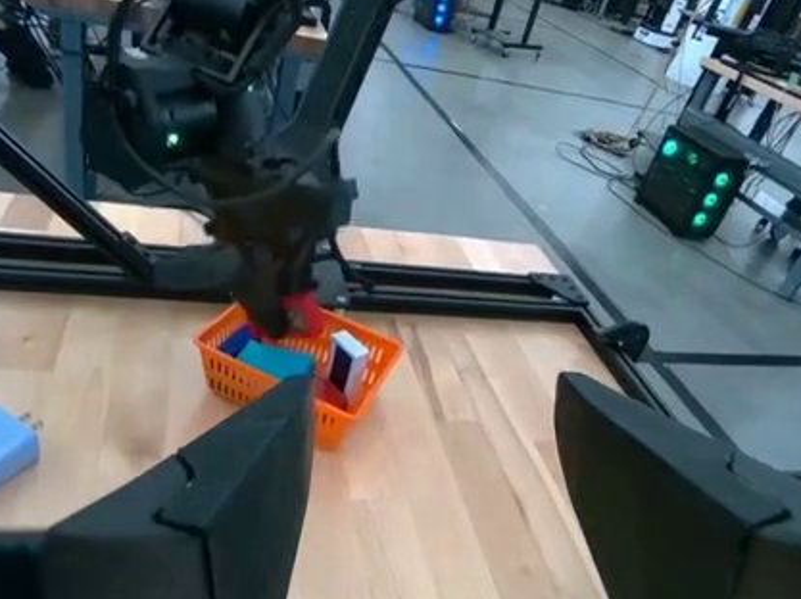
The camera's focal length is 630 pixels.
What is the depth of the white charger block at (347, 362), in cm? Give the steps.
True size ≈ 5.0 cm
Opposite edges: (343, 393), (352, 336)
Size in pixels = √((352 - 343)² + (393 - 336)²) = 58 px
Distance from the camera = focal length · true size / size in pixels = 630 · 5.0 / 58 = 54.3 cm
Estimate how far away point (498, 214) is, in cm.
311.1
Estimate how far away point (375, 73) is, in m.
4.620
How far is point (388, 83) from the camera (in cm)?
448.9
